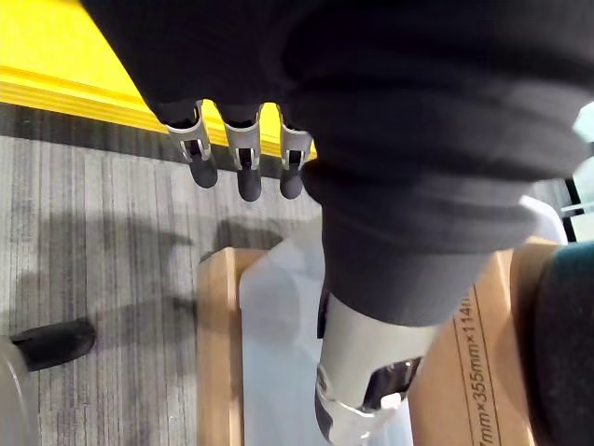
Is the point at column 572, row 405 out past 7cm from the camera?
yes
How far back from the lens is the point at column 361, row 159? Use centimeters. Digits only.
5.4
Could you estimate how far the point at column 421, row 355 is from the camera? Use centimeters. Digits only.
7.5
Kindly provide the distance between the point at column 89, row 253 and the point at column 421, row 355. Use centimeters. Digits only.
57.9
